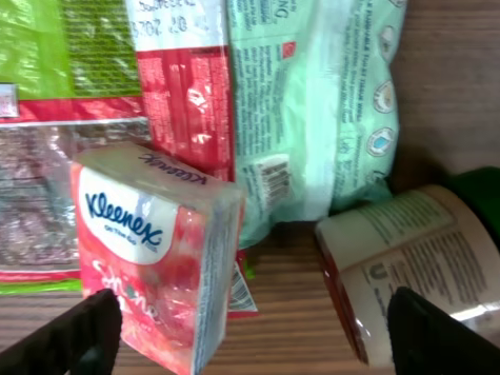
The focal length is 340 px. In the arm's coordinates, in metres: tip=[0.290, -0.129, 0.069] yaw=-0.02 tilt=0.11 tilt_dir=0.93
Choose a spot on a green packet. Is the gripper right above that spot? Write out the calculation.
Green packet: at (315, 43)
Going straight down, the gripper lands at: (245, 219)
Gap right in the image ≈ 0.023 m
Gap up in the image ≈ 0.069 m
Image right, in the arm's axes = (cos(yaw), sin(yaw)) = (cos(-0.02), sin(-0.02)) = (1.000, -0.020)
Image up, in the arm's axes = (-sin(yaw), cos(yaw)) = (0.020, 1.000)
Move = gap right × image right + gap up × image up = 0.023 × (1.000, -0.020) + 0.069 × (0.020, 1.000) = (0.024, 0.069) m
Target = tip + move = (0.290, -0.129) + (0.024, 0.069) = (0.314, -0.060) m
Length of the move = √(0.024² + 0.069²) = 0.073 m
Lined up (within 0.02 m)? 0.073 ≥ 0.02, so no
